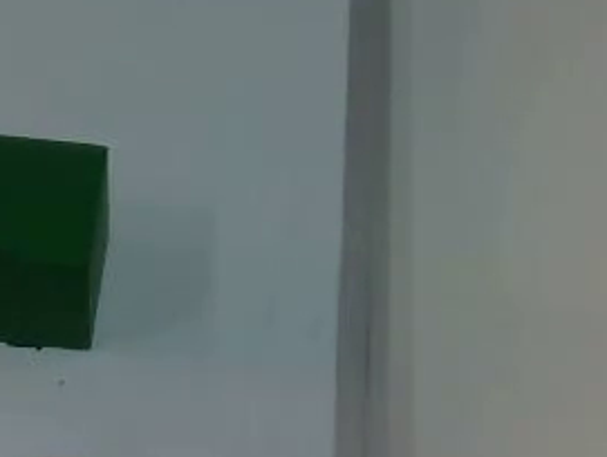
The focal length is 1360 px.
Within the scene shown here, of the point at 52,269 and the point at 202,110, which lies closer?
the point at 52,269

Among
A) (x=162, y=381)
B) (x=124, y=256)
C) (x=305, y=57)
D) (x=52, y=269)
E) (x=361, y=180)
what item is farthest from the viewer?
(x=305, y=57)

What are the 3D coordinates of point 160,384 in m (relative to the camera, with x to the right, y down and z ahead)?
(-0.046, 0.050, 0.436)

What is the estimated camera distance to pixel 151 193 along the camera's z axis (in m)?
0.485

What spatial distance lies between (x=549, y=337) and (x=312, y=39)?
0.156m

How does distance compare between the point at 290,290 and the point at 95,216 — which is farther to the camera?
the point at 290,290

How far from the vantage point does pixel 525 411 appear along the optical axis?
447mm

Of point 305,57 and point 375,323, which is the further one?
point 305,57

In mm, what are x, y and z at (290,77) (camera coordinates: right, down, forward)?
(-5, -59, 529)

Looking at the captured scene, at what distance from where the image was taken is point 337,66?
53.6 centimetres

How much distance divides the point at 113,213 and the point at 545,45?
0.193 metres

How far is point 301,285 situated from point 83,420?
0.089 meters

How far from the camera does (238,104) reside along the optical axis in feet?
1.698

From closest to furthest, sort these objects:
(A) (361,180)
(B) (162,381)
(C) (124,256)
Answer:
(B) (162,381), (C) (124,256), (A) (361,180)

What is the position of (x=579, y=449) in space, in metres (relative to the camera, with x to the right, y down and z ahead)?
(0.084, 0.068, 0.440)

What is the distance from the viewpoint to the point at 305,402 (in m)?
0.437

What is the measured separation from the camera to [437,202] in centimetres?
49.9

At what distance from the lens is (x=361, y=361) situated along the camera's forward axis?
17.71 inches

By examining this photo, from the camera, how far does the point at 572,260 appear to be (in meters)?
0.488

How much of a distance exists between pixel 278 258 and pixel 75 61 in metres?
0.122

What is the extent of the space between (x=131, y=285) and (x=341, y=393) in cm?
7.9

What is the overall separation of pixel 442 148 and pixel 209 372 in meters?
0.135

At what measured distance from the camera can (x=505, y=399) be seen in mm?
448
